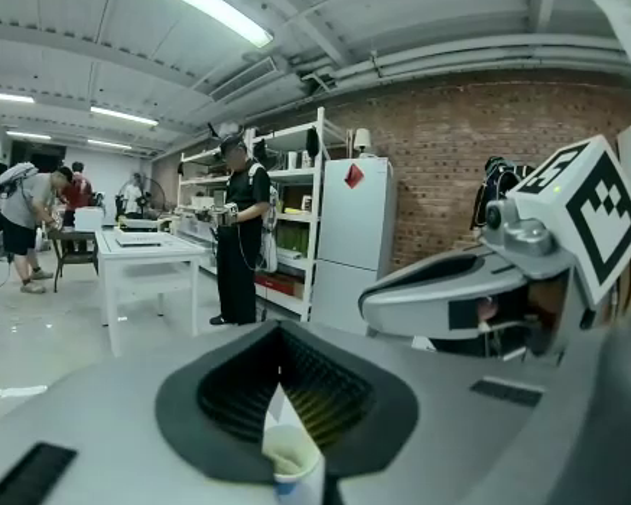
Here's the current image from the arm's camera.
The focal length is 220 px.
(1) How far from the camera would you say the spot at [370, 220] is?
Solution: 1.60 m
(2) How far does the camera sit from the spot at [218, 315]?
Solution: 1.96 m
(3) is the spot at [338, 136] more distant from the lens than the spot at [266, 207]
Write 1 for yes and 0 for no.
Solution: 1
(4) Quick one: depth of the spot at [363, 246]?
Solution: 1.66 m
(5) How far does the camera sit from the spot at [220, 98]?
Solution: 2.28 m
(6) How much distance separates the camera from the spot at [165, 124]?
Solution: 3.29 m
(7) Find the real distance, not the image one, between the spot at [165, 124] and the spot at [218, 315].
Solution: 4.12 m
